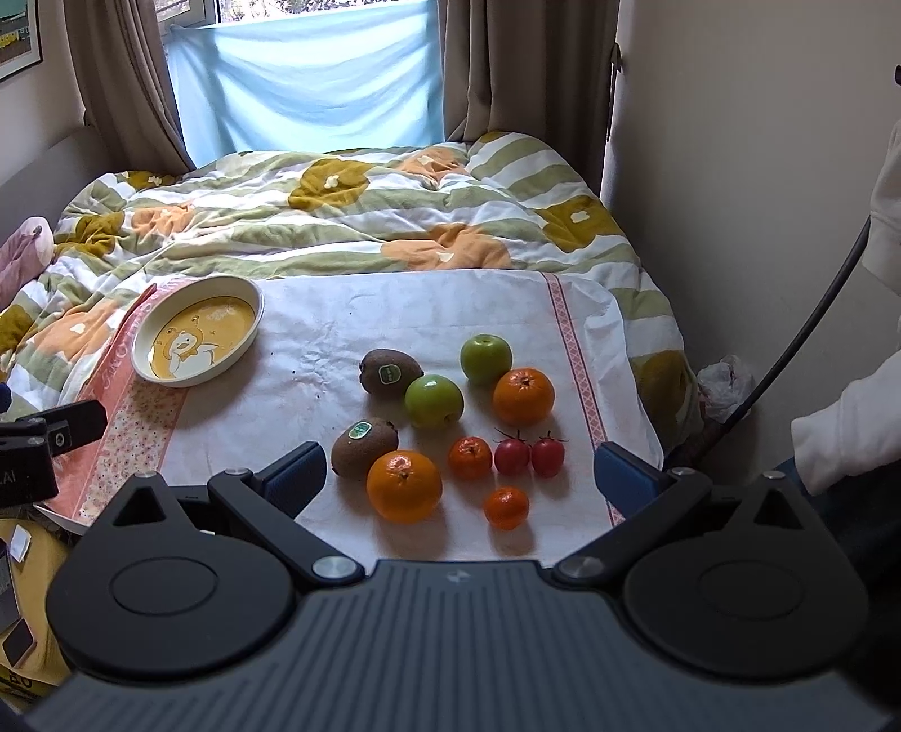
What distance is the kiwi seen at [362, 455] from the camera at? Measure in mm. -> 350 millimetres
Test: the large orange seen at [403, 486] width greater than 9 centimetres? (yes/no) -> no
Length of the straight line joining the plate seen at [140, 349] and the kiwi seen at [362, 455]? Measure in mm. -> 361 millimetres
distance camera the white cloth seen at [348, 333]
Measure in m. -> 0.500 metres
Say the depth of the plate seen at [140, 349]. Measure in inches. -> 17.4 inches
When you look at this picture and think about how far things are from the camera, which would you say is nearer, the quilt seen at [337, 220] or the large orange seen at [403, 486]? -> the large orange
